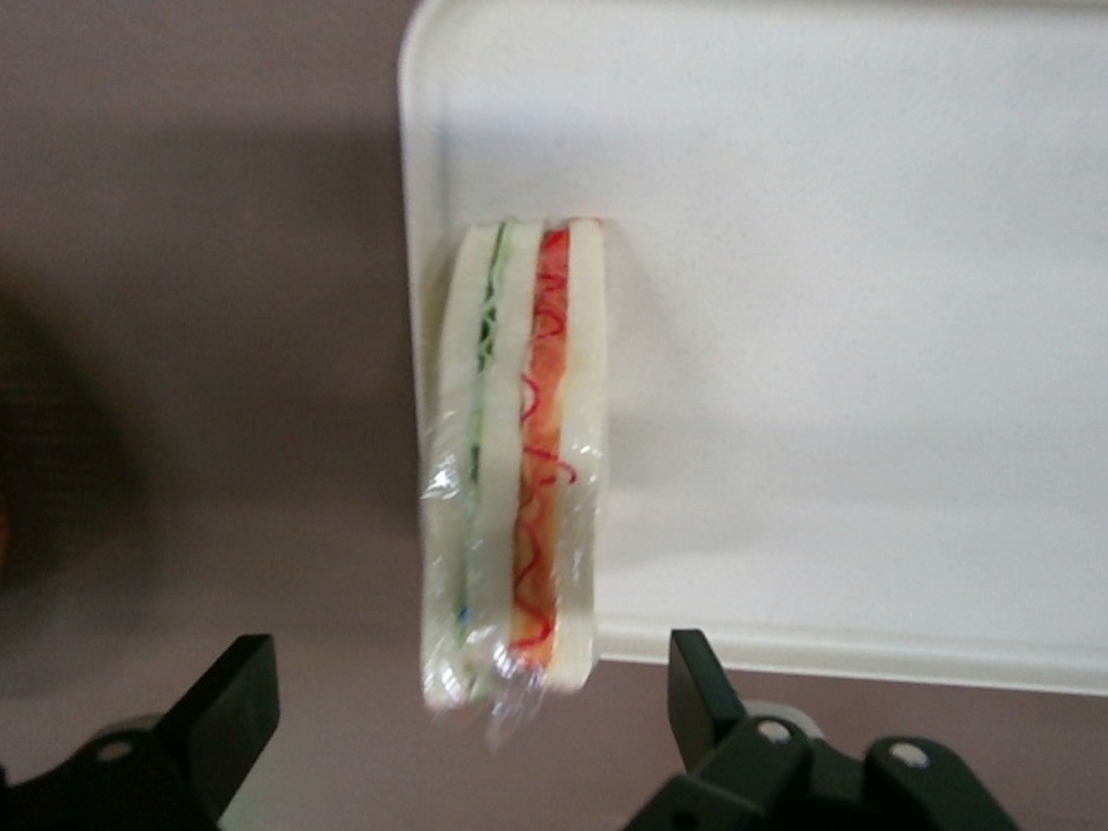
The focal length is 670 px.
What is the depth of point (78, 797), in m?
0.092
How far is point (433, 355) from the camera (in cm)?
25.0
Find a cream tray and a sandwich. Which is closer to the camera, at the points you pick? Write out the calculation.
Cream tray: pixel (831, 347), depth ≈ 24.2 cm
Sandwich: pixel (515, 461), depth ≈ 18.1 cm
Comparison: 18.1 < 24.2
Closer to the camera: sandwich
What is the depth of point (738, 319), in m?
0.239
